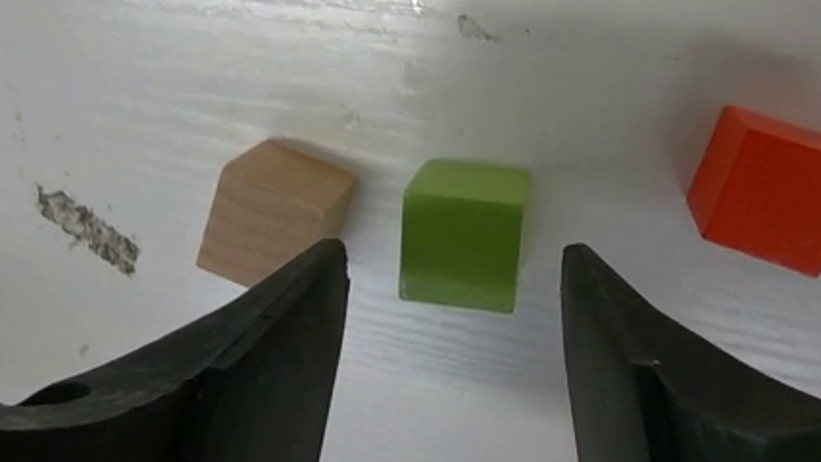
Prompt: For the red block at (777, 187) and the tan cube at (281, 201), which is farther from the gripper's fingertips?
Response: the red block

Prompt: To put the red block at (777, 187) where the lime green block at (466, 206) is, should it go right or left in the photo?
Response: left

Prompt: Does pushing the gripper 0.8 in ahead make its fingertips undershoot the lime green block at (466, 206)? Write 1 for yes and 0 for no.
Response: 0

